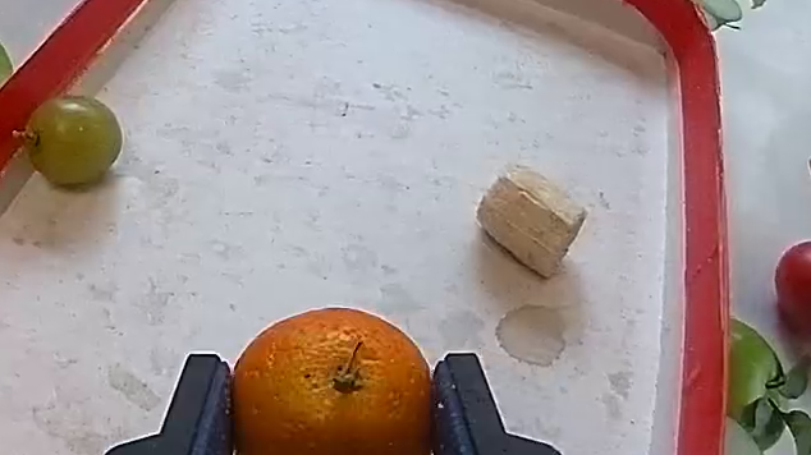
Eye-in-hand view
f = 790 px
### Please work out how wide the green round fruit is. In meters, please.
approximately 0.028 meters

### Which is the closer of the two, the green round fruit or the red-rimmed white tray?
the green round fruit

